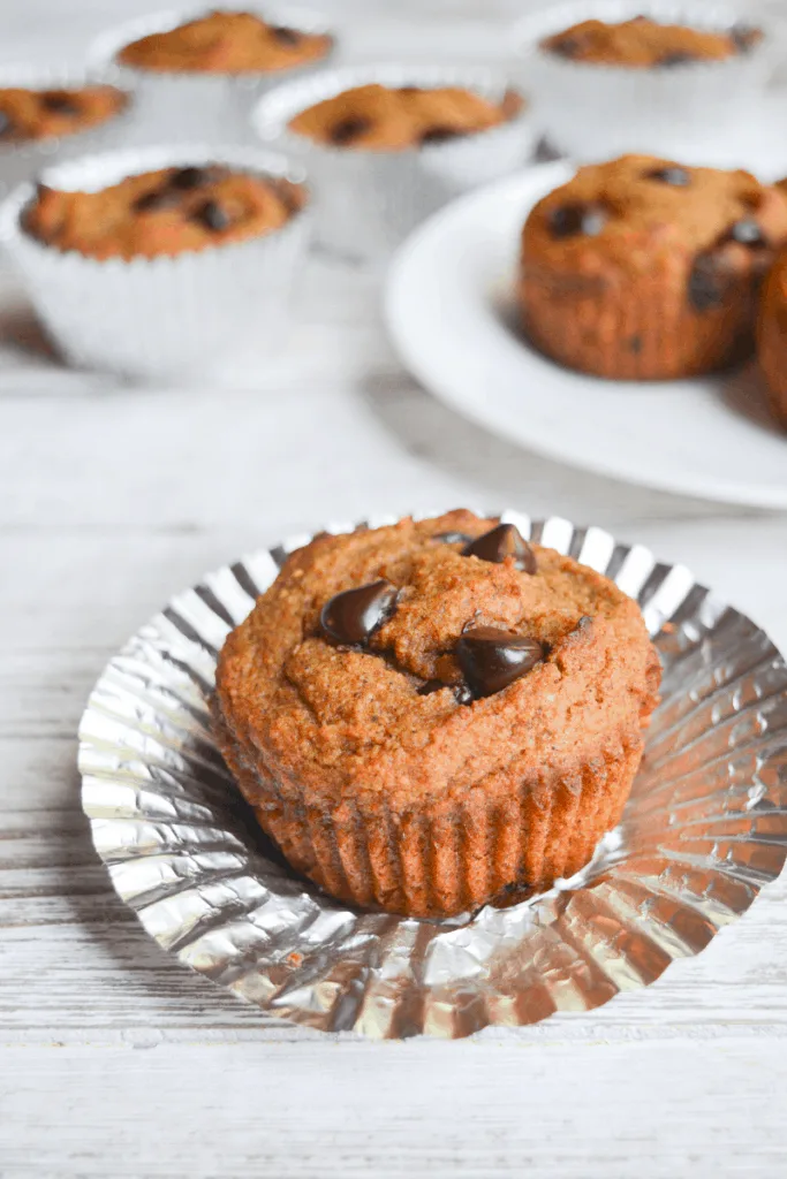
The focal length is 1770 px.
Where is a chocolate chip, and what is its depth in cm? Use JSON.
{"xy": [496, 658], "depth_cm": 25.5}
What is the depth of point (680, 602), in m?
0.30
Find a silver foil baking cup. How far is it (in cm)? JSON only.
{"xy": [391, 176], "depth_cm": 47.2}
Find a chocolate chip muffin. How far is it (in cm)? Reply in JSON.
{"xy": [437, 713], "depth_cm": 25.7}
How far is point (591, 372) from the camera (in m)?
0.41
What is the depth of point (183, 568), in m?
0.35
